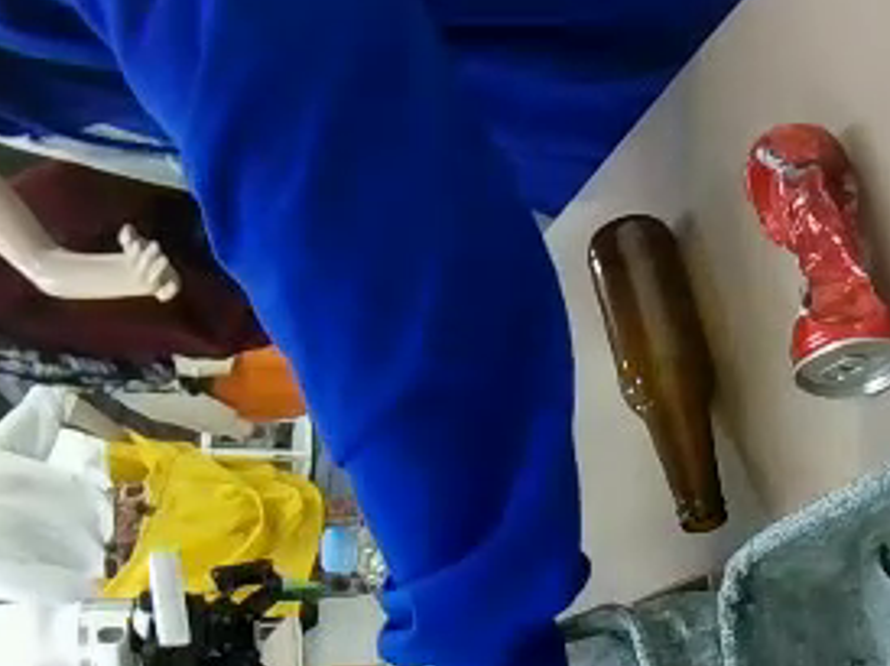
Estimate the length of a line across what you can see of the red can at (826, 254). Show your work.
Physical span: about 13.0 cm
Endpoints: (793, 125), (863, 393)
Span in pixels = sqrt((863 - 793)^2 + (393 - 125)^2) = 277 px
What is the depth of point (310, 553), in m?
2.74
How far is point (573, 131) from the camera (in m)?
0.76
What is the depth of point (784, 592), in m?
0.49
